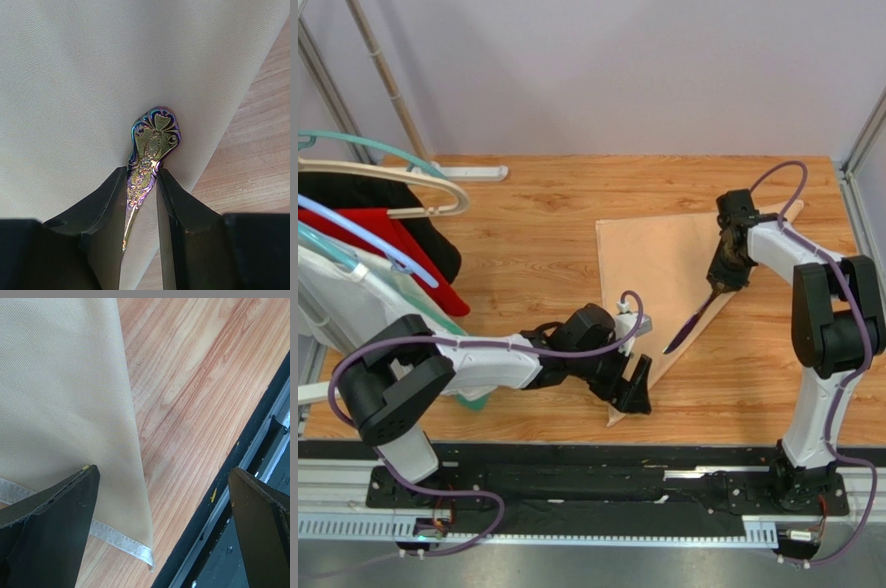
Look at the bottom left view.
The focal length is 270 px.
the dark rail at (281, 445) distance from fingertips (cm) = 15.1
